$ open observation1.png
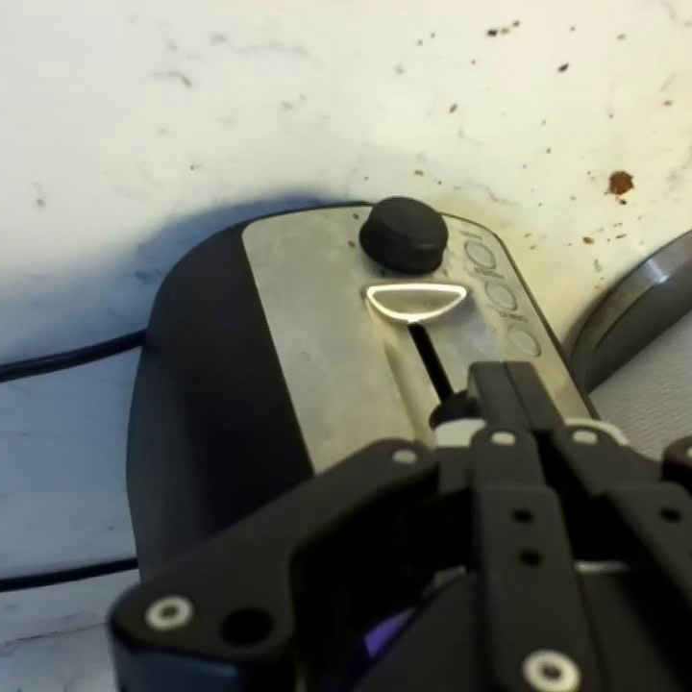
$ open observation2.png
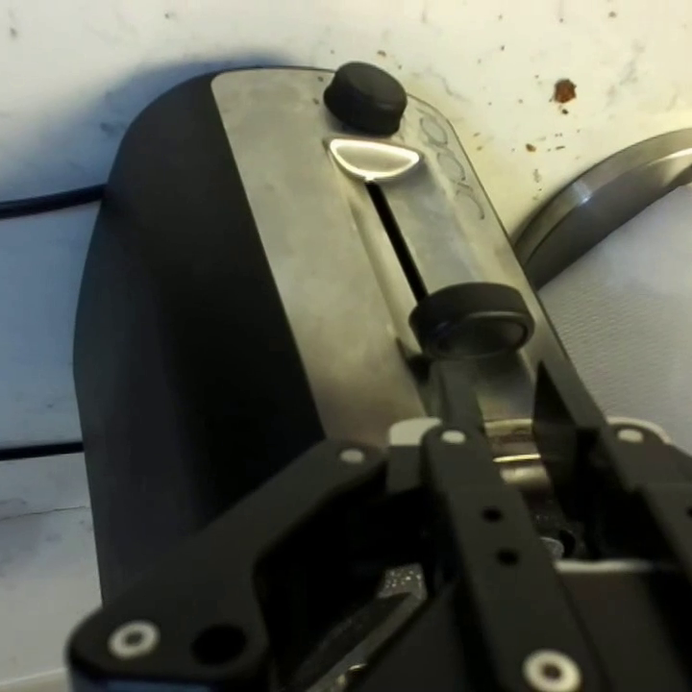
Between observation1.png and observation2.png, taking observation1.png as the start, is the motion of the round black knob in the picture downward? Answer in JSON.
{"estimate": "no"}
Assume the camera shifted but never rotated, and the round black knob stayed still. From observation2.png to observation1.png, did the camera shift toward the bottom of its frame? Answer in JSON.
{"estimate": "no"}
